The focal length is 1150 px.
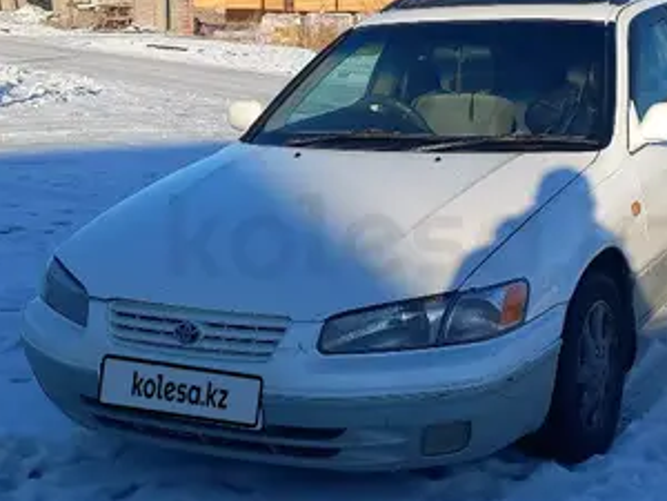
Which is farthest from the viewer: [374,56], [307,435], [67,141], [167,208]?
[67,141]

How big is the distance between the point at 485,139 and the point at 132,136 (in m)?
8.12

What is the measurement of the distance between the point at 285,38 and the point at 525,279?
3028cm

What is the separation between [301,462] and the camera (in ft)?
11.5

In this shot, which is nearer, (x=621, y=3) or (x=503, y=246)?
(x=503, y=246)

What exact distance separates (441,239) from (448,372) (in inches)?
18.7

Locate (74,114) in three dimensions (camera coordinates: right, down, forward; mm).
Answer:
(-3151, -1662, 14406)

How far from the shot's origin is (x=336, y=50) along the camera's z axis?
5353mm

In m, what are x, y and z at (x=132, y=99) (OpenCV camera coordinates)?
(-2.82, -2.14, 16.54)

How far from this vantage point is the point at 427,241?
366cm

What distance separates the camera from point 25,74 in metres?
20.7

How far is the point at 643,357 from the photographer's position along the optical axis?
5056 millimetres

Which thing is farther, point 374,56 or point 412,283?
point 374,56

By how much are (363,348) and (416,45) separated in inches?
81.3

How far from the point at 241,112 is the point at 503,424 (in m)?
2.38

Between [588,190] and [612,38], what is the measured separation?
96 cm

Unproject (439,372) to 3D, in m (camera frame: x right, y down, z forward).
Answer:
(0.31, 0.36, 3.40)

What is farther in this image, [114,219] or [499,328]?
[114,219]

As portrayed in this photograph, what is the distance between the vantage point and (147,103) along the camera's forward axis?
15859 millimetres

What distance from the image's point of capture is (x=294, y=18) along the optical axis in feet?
127

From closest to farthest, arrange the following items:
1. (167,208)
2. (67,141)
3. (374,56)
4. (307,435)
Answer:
(307,435) → (167,208) → (374,56) → (67,141)

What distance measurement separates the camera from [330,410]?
3376mm

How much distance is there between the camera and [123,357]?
12.0 feet
